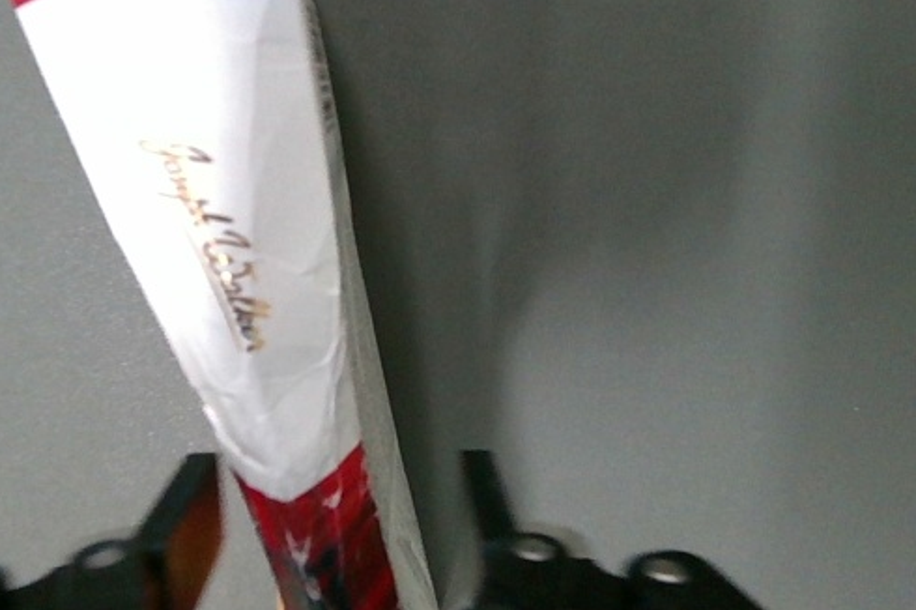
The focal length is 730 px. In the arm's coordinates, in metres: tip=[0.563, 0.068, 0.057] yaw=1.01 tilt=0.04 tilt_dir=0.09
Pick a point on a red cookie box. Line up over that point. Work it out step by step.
Red cookie box: pixel (223, 199)
Going straight down, the gripper lands at: (333, 479)
Gap right in the image ≈ -0.011 m
Gap up in the image ≈ 0.071 m
Image right, in the arm's axes = (cos(yaw), sin(yaw)) = (cos(1.01), sin(1.01)) = (0.532, 0.847)
Image up, in the arm's axes = (-sin(yaw), cos(yaw)) = (-0.847, 0.532)
Move = gap right × image right + gap up × image up = -0.011 × (0.532, 0.847) + 0.071 × (-0.847, 0.532) = (-0.066, 0.028) m
Target = tip + move = (0.563, 0.068) + (-0.066, 0.028) = (0.497, 0.096) m
Distance to move = √((-0.066)² + 0.028²) = 0.072 m
Lined up already (within 0.02 m)? 0.072 ≥ 0.02, so no
